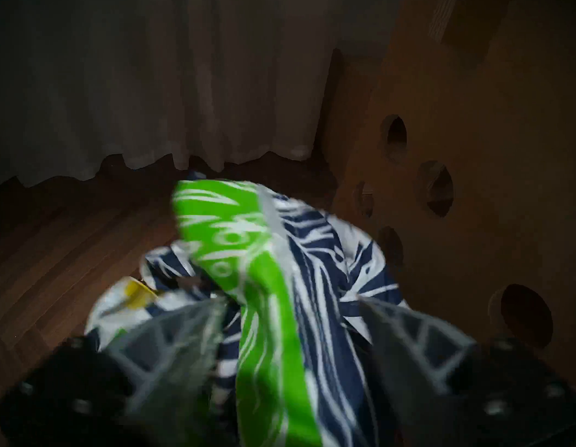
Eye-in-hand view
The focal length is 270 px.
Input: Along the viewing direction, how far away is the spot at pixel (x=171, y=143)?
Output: Around 0.95 meters
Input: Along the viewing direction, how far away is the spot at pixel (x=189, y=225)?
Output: Around 0.11 meters
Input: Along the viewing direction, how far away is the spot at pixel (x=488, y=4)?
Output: Around 0.14 meters
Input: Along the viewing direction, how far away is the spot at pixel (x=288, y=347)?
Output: Around 0.08 meters
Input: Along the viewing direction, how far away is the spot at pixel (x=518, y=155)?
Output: Around 0.16 meters
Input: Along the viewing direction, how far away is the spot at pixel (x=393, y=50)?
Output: Around 0.27 meters
